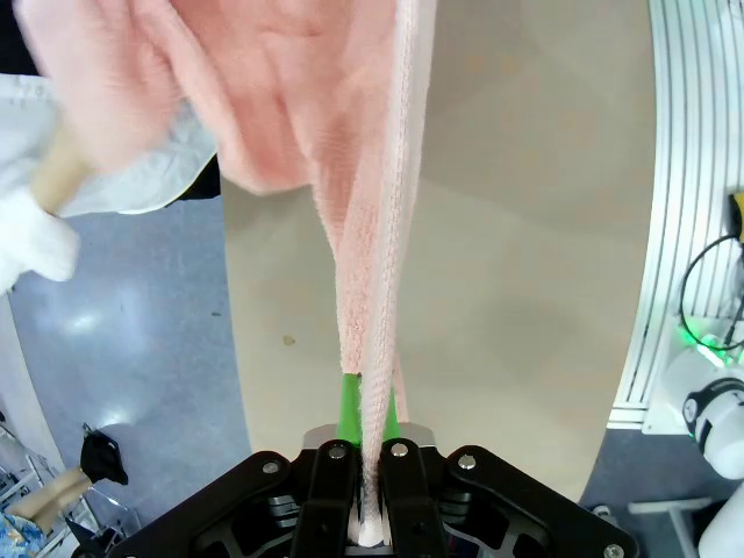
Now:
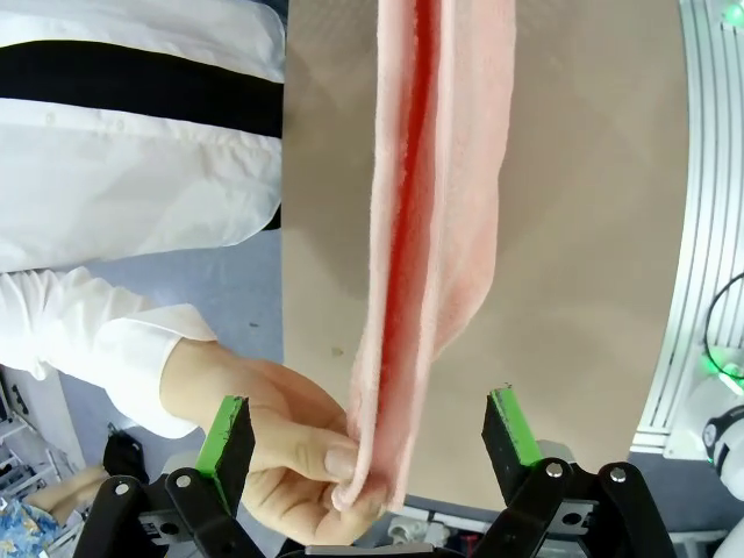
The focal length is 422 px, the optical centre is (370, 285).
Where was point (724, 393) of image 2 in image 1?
[704, 365]
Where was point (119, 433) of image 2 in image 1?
[94, 432]
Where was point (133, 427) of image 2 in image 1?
[107, 425]
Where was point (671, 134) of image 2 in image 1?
[636, 93]
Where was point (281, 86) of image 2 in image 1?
hidden
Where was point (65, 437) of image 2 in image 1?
[43, 441]
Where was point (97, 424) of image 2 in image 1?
[72, 426]
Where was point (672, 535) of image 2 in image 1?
[656, 504]
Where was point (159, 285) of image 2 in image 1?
[121, 280]
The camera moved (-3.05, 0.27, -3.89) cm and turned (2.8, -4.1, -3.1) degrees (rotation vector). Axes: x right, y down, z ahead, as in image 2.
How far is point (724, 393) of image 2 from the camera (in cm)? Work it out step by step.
Same point in image 1: (704, 365)
Lens distortion: too large to triangulate
Depth by eye ≈ 52.4 cm
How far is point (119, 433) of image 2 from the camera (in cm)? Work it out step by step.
Same point in image 1: (94, 432)
Lens distortion: too large to triangulate
Depth by eye ≈ 249.2 cm
